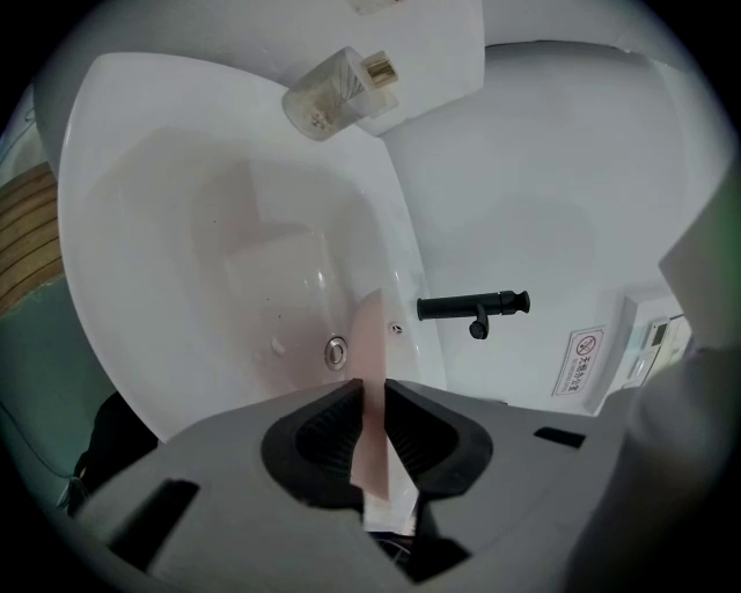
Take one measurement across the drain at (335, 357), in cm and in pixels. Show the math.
True size ~ 6.2 cm
Edges: (335, 336), (335, 370)
Size in the image = 370 - 336 = 34 px
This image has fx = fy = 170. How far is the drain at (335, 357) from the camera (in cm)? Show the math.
Distance = focal length * true size / size in the image = 170 * 6.2 / 34 = 31.0 cm
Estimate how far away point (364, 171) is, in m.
0.223
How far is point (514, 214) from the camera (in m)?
0.272
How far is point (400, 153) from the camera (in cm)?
30.4
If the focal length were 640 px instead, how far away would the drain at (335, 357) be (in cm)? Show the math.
Distance = focal length * true size / size in the image = 640 * 6.2 / 34 = 116.7 cm
